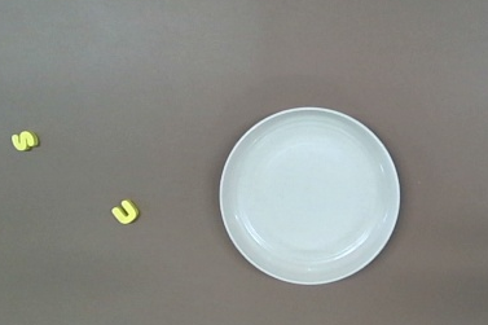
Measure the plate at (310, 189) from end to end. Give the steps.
Actual span: about 19.8 cm
Edge pixels: (220, 196), (399, 196)
Span in pixels = 399 - 220 = 179 px
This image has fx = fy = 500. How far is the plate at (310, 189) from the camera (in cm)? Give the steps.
Depth = focal length * actual span / span in pixels = 500 * 19.8 / 179 = 55.3 cm
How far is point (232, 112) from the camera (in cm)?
56.6
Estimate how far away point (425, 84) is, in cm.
55.7
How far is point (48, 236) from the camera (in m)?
0.590
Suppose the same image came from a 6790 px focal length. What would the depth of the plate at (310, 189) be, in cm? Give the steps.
Depth = focal length * actual span / span in pixels = 6790 * 19.8 / 179 = 751.1 cm
